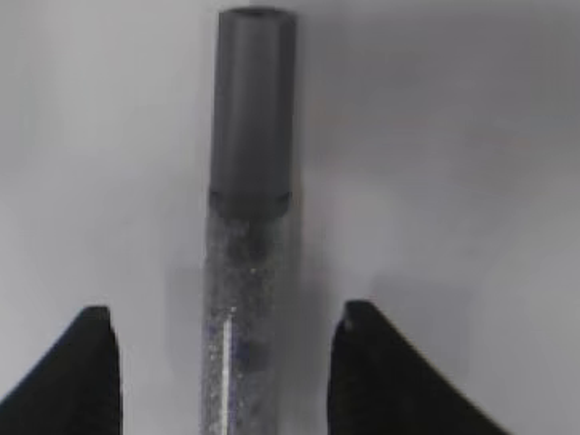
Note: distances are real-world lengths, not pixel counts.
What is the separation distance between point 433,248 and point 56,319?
0.071 meters

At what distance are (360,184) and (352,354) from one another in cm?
3.8

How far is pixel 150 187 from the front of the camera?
13.6 cm

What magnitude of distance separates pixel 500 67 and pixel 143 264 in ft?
0.229

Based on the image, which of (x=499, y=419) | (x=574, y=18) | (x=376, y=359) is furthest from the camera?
(x=499, y=419)

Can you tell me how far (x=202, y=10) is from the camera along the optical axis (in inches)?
4.89

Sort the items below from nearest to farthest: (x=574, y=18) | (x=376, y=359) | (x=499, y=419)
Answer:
(x=376, y=359) → (x=574, y=18) → (x=499, y=419)

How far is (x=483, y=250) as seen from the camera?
0.136m

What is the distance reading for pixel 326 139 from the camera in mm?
131

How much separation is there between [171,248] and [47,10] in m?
0.047

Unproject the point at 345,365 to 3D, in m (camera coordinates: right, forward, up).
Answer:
(0.007, 0.108, -0.020)

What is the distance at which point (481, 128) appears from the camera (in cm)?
12.8

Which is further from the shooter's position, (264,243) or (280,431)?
(280,431)

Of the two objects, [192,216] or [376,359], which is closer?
[376,359]

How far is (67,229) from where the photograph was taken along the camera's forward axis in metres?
0.141

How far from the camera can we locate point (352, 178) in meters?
0.133

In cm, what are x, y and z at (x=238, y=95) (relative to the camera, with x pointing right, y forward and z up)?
(-0.8, 11.6, 1.8)

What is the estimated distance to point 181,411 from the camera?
6.04 inches

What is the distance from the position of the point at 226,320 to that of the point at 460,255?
0.135 ft

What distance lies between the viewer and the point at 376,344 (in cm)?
10.4

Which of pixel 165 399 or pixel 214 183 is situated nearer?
pixel 214 183

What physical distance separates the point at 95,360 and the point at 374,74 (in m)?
0.062

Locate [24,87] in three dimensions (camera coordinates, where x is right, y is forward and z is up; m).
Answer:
(-0.046, 0.131, 0.022)
